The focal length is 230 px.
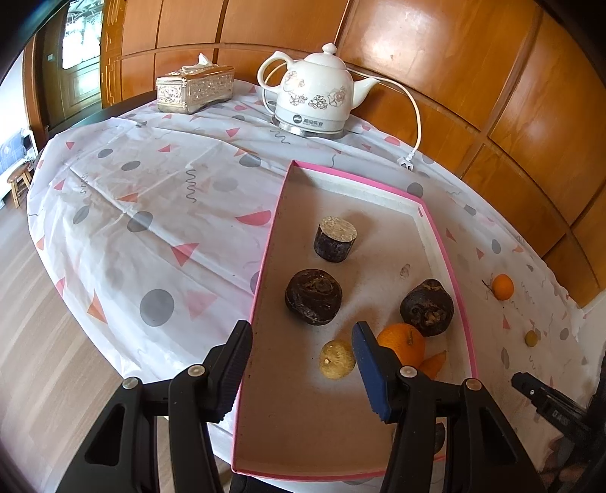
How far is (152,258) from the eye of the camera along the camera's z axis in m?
0.171

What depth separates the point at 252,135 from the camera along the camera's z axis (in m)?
0.339

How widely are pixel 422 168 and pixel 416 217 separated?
0.233 metres

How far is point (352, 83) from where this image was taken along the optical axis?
12.87 inches

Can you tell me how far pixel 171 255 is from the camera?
178 millimetres

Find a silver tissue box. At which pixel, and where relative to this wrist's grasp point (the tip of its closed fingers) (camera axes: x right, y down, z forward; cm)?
(195, 89), offset (-22.1, -40.0, 21.9)

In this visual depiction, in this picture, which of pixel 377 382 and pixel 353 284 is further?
pixel 353 284

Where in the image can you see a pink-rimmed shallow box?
[276,228]

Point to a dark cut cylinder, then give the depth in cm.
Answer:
(334,239), 19.1 cm

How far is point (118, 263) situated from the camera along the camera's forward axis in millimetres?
159

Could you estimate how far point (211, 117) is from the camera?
0.368m

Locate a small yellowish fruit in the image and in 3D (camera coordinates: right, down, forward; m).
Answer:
(336, 358), at (0.022, 0.059, 0.135)

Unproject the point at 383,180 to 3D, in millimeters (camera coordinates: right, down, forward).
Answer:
(127, -129, 329)

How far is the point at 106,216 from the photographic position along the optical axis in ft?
0.601

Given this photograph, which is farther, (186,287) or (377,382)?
(186,287)

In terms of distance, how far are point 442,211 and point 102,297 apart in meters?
0.469

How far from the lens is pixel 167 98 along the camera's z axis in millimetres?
350

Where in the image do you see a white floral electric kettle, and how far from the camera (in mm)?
(314, 95), 322 mm

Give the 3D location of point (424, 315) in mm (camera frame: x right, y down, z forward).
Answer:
(100, 41, 166)

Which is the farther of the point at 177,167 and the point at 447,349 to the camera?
the point at 177,167

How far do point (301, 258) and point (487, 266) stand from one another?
330mm

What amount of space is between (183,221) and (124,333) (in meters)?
0.118
